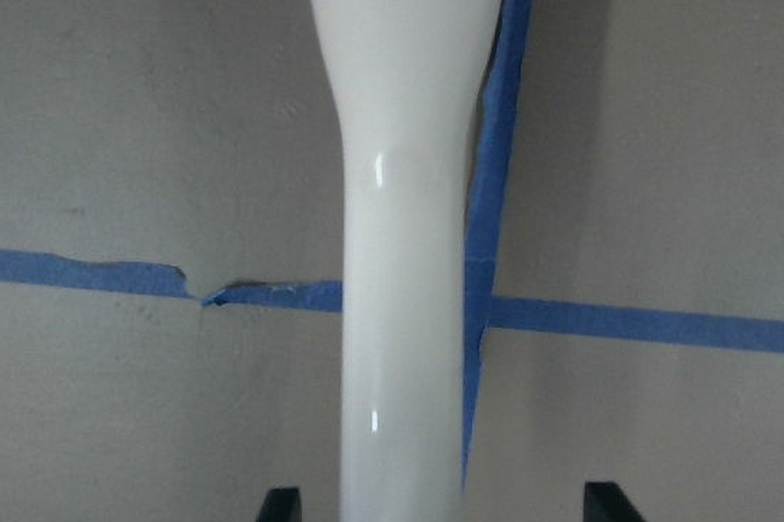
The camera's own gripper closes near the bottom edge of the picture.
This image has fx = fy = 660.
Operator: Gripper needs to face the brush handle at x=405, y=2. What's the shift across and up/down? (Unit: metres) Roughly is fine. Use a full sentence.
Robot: The in-plane displacement between the gripper axis and the brush handle at x=405, y=2 amounts to 0.01 m left and 0.11 m up.
